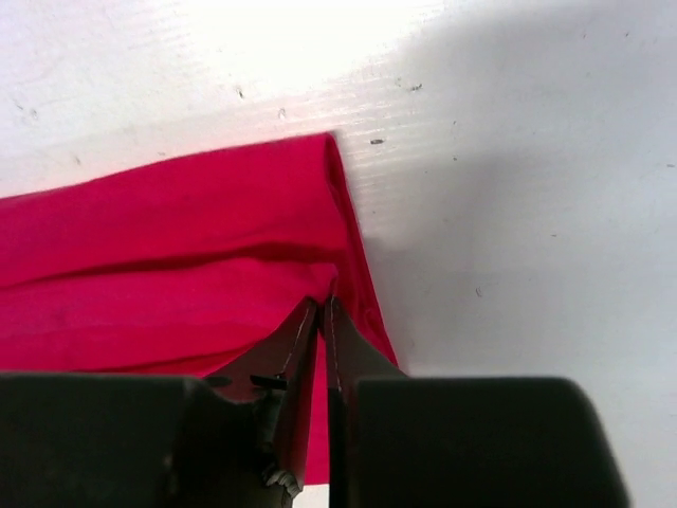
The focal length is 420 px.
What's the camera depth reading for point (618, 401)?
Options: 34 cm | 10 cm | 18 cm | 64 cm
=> 18 cm
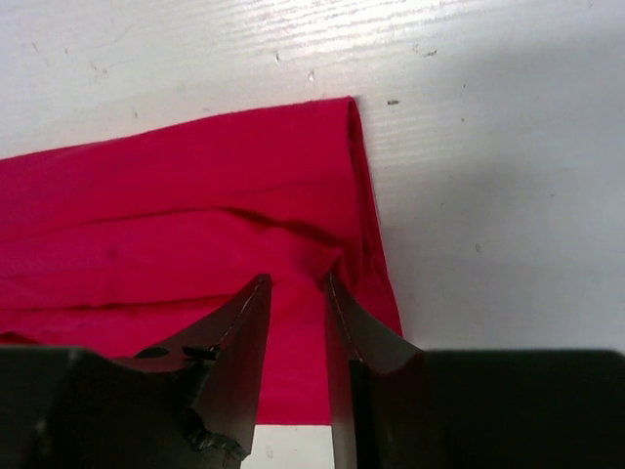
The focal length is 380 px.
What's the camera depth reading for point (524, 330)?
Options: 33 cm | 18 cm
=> 18 cm
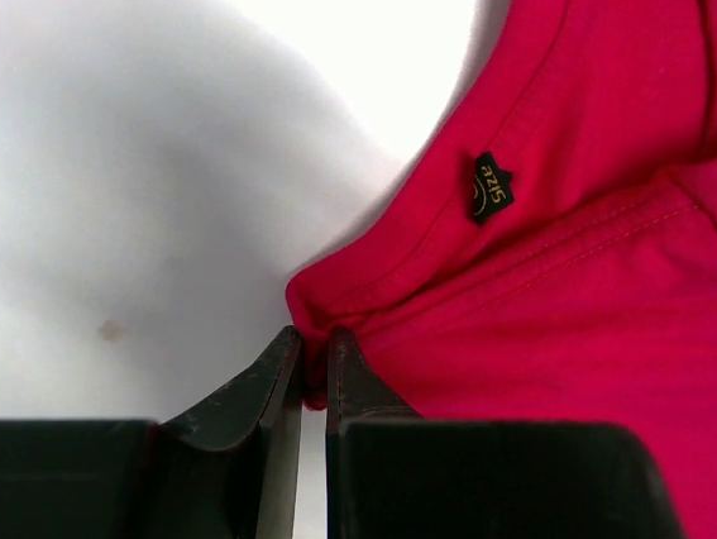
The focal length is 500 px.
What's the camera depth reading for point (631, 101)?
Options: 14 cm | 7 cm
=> 14 cm
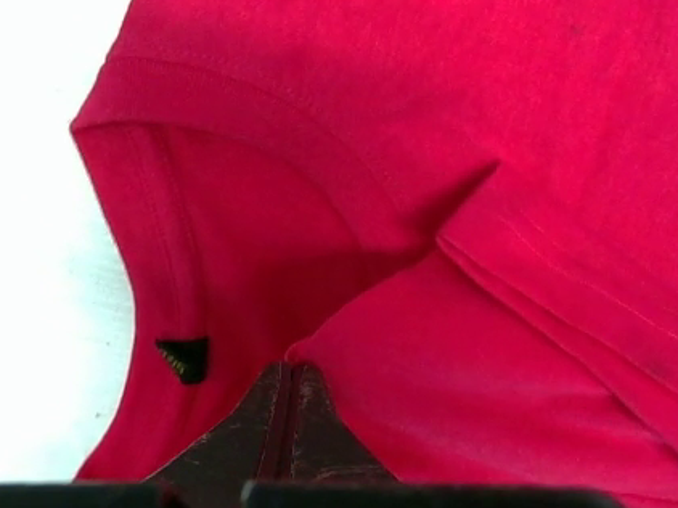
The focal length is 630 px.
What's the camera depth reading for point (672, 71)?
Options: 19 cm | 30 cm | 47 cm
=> 19 cm
